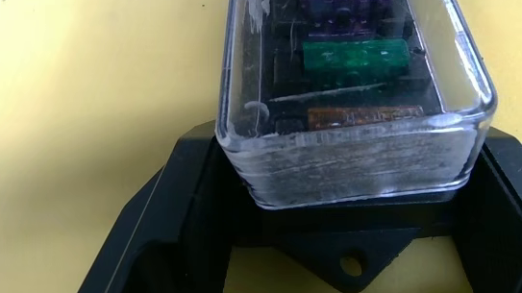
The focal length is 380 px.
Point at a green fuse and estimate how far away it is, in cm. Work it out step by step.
Position in the image: (376, 61)
Endpoints: (303, 65), (407, 61)
Size in pixels = √((407 - 303)² + (65 - 61)²) = 104 px
True size ≈ 2.0 cm
Depth = focal length · true size / size in pixels = 380 · 2.0 / 104 = 7.3 cm
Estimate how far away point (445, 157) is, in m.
0.06
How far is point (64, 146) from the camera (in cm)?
11.0
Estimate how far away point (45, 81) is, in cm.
12.7
